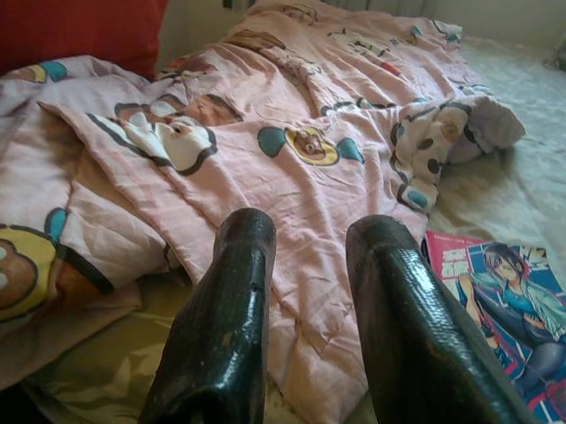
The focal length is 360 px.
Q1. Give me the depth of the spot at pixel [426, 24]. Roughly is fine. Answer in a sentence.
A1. The estimated depth of the spot at pixel [426, 24] from the camera is 1135 mm.

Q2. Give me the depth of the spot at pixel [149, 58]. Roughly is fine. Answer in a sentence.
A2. The estimated depth of the spot at pixel [149, 58] from the camera is 731 mm.

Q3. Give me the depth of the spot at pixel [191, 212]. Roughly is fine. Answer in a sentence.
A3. The estimated depth of the spot at pixel [191, 212] from the camera is 337 mm.

